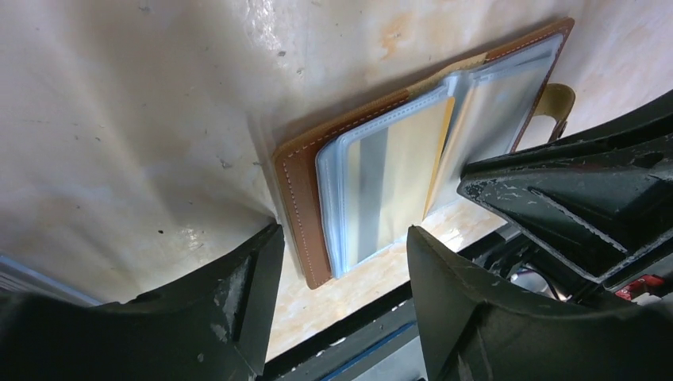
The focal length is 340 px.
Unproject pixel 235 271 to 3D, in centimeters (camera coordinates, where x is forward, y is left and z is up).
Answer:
(9.0, 2.8, -2.1)

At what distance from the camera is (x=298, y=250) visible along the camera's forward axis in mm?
161

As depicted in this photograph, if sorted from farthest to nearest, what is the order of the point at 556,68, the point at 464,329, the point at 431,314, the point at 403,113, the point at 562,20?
1. the point at 556,68
2. the point at 562,20
3. the point at 403,113
4. the point at 431,314
5. the point at 464,329

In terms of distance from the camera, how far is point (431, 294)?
103mm

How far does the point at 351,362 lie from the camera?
0.335 meters

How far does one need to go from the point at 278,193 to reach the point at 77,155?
0.066 m

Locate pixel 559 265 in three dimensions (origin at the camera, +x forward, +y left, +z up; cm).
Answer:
(37.8, -24.2, -8.3)

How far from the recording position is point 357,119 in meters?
0.128

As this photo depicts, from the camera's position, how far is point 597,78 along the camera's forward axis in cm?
23.0

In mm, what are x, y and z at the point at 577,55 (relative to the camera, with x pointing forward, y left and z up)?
(196, -136, 78)

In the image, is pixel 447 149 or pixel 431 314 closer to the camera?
pixel 431 314

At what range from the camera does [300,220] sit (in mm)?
147

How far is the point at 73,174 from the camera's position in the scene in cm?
9.0

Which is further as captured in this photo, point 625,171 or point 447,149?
point 447,149

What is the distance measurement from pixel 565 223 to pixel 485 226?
0.140 metres

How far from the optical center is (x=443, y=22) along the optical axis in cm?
12.6

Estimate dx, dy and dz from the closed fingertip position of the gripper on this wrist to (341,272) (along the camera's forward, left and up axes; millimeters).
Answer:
(40, 0, -26)

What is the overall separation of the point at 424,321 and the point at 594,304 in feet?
1.101

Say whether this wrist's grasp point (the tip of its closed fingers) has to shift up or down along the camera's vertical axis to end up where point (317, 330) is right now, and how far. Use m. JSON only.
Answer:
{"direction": "down", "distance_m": 0.083}

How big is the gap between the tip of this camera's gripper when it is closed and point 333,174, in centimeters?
3.0

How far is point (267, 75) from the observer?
0.102 meters

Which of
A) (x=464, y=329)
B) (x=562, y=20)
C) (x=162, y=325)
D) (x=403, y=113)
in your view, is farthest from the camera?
(x=562, y=20)

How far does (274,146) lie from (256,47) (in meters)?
0.035

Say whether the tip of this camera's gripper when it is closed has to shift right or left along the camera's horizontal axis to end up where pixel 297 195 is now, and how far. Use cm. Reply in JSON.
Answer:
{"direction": "left", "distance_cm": 1.8}

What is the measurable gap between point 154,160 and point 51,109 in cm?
2.7

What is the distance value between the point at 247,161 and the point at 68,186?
0.164ft

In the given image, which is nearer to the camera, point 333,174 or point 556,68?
point 333,174
